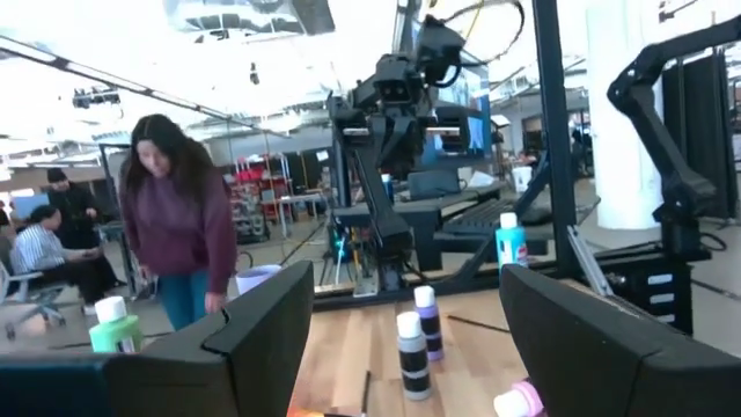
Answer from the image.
Question: In gripper coordinates, how is the purple bottle @ x=425, y=302 offset from the fingertips? Reply in plain English.
Answer: 5.8 cm right, 23.1 cm down and 33.6 cm forward to reach the purple bottle @ x=425, y=302.

